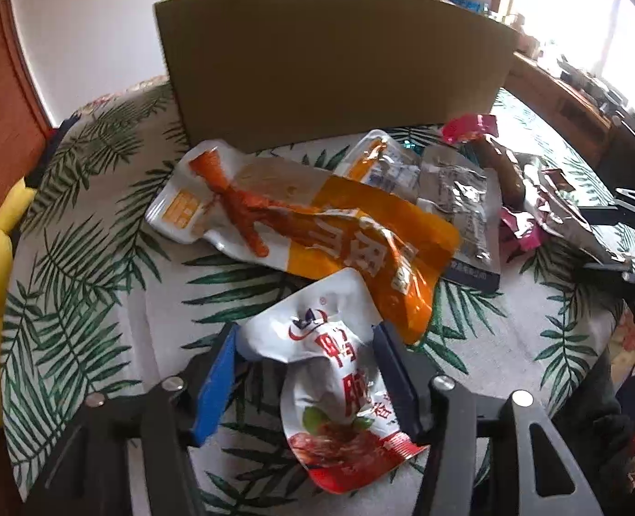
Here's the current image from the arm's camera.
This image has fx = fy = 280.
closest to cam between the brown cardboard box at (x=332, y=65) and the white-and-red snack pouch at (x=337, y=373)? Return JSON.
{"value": "white-and-red snack pouch"}
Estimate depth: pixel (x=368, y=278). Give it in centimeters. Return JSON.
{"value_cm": 13.0}
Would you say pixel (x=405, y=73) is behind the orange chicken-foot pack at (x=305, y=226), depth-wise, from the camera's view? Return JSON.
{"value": true}
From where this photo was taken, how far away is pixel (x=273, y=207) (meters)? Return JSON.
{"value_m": 0.138}
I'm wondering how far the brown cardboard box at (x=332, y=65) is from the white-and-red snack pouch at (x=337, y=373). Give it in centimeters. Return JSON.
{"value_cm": 17.5}
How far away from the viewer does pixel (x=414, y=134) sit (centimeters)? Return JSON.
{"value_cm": 22.3}
